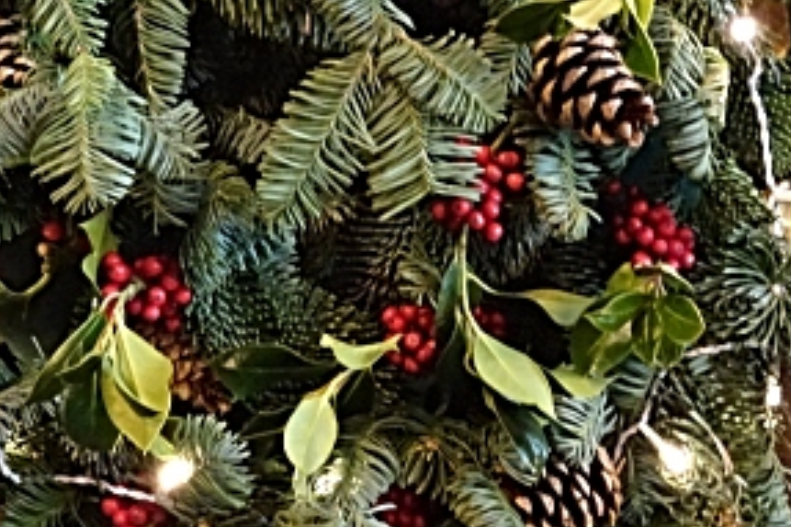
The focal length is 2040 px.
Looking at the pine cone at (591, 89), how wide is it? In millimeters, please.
47
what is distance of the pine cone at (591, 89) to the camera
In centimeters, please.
92
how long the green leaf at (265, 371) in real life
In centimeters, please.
6
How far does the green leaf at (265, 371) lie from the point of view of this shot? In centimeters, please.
98
